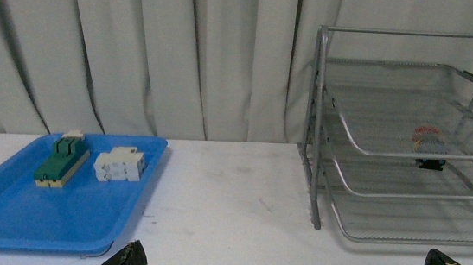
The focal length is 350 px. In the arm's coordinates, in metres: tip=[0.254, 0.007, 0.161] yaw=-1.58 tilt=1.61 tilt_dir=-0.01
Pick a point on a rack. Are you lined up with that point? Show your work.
Rack: pixel (317, 134)
Spot straight below the gripper: below the picture
Gap right in the picture ≈ 0.098 m
Gap up in the picture ≈ 0.396 m
Picture right, in the arm's axes = (cos(yaw), sin(yaw)) = (cos(-1.58), sin(-1.58)) = (-0.009, -1.000)
Picture up, in the arm's axes = (-sin(yaw), cos(yaw)) = (1.000, -0.009)
Move = gap right * picture right + gap up * picture up = 0.098 * (-0.009, -1.000) + 0.396 * (1.000, -0.009) = (0.395, -0.102) m
New position = tip + move = (0.254, 0.007) + (0.395, -0.102) = (0.649, -0.095) m
Length of the move = sqrt(0.395^2 + (-0.102)^2) = 0.408 m
Lined up (within 0.02 m)? 0.408 >= 0.02, so no
